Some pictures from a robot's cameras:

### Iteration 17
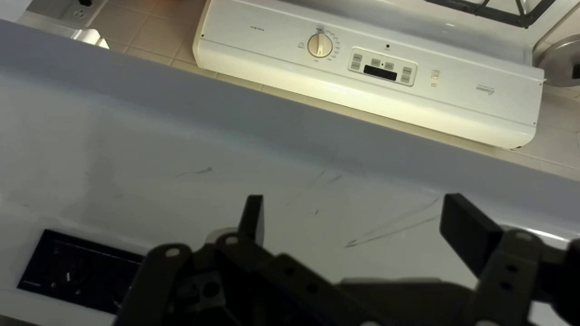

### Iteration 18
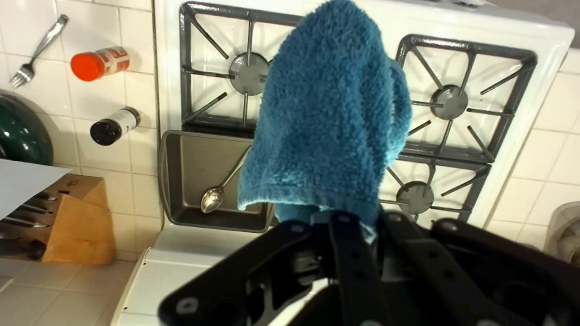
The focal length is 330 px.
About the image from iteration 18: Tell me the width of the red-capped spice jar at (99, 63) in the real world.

4.6 cm

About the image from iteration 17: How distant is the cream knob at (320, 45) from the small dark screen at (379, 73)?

14.2 cm

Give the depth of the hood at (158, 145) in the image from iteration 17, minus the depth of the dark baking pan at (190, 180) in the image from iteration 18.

-52.2 cm

